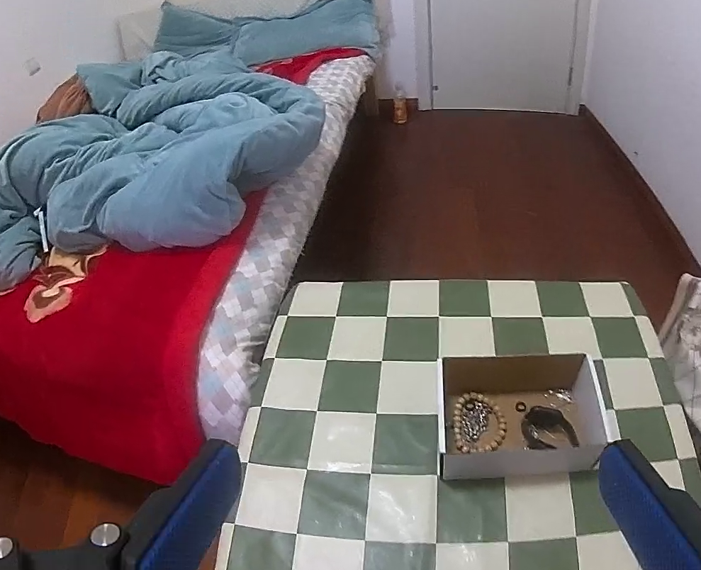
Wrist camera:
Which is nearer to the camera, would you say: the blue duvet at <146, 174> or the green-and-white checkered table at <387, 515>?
the green-and-white checkered table
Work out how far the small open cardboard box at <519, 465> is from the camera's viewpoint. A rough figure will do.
40cm
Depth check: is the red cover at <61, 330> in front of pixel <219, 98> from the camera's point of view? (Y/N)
Y
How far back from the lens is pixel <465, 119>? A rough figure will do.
221cm
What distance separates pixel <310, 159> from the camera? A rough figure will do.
104cm
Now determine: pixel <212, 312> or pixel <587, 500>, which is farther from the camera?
pixel <212, 312>
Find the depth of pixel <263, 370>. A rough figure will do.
59cm
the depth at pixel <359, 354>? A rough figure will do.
59cm
